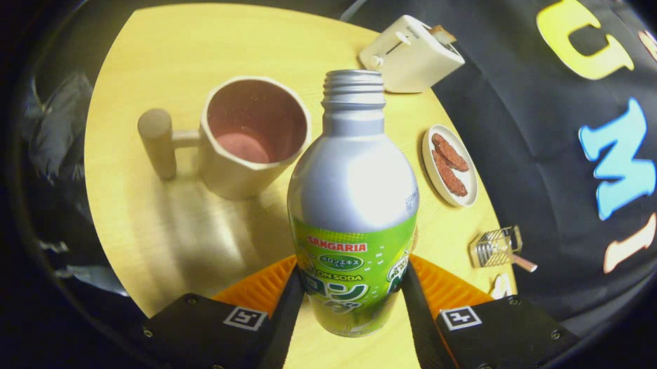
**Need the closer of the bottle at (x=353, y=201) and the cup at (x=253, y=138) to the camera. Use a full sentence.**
Looking at the bottle at (x=353, y=201) and the cup at (x=253, y=138), what sits nearer the lens is the bottle.

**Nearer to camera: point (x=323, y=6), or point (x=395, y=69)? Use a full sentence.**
Checking point (x=323, y=6) against point (x=395, y=69), the one with less depth is point (x=395, y=69).

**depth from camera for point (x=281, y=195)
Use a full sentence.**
In this image, the depth of point (x=281, y=195) is roughly 25.8 centimetres.

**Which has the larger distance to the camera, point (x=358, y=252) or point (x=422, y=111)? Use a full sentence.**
Comparing point (x=422, y=111) and point (x=358, y=252), the more distant object is point (x=422, y=111).

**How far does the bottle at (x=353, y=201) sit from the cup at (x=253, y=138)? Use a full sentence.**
The segment joining the cup at (x=253, y=138) and the bottle at (x=353, y=201) has a length of 18.6 centimetres.

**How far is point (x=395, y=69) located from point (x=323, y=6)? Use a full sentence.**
A straight line from point (x=395, y=69) to point (x=323, y=6) would be 71.0 centimetres long.

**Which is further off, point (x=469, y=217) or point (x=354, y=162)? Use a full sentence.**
When point (x=469, y=217) and point (x=354, y=162) are compared by camera distance, the farther is point (x=469, y=217).

